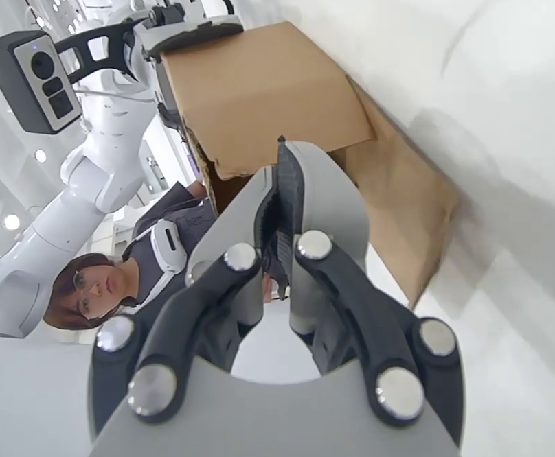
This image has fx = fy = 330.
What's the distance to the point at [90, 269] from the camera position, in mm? About 910 mm.
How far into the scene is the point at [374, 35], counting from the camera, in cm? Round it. About 11 cm.
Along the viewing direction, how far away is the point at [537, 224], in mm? About 76 mm.
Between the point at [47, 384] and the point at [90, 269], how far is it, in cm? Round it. About 53 cm.
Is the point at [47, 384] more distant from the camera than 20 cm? Yes.
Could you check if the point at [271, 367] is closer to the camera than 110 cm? Yes.
